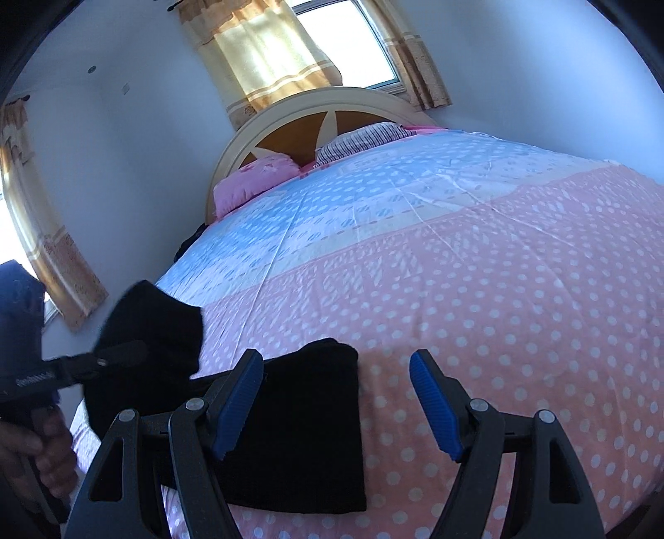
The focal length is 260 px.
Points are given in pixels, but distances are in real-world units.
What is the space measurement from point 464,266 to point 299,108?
172.8 cm

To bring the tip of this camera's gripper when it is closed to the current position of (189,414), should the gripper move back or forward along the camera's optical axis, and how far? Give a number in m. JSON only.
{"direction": "back", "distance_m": 0.066}

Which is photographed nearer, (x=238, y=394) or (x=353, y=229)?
(x=238, y=394)

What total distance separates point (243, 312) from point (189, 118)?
1.982 metres

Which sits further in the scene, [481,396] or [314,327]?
[314,327]

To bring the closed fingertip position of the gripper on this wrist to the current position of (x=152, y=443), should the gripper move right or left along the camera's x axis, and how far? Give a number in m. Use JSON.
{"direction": "left", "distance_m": 0.059}

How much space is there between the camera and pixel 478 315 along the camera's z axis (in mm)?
200

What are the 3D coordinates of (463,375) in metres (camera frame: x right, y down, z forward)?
(0.096, 0.068, 0.165)

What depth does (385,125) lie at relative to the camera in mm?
1275

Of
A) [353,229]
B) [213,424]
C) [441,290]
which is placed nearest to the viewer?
[213,424]

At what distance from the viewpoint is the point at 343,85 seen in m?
1.448

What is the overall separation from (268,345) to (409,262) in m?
0.206

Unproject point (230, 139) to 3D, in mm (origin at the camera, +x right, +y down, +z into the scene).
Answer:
(-795, -1105, 1601)

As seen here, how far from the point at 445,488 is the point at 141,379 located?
0.220m

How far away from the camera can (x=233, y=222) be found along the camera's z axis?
44.52 inches

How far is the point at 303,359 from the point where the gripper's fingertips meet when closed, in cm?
9.0

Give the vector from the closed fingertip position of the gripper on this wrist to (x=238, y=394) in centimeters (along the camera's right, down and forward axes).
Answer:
(-3.6, 0.3, -4.8)

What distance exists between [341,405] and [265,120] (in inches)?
73.85

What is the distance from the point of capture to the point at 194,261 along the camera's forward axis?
2.920 ft

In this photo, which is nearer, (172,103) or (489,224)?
(489,224)

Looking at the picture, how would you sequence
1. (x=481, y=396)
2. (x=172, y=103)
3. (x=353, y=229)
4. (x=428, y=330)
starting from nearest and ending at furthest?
(x=481, y=396) < (x=428, y=330) < (x=353, y=229) < (x=172, y=103)

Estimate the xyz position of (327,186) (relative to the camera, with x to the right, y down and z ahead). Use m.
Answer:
(-0.027, -0.346, 0.859)

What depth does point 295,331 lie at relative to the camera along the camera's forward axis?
302 mm

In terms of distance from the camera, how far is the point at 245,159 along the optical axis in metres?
1.653

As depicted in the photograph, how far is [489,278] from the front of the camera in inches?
8.93

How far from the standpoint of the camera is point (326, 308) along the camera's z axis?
0.310 metres

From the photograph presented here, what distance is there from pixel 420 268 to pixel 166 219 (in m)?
2.377
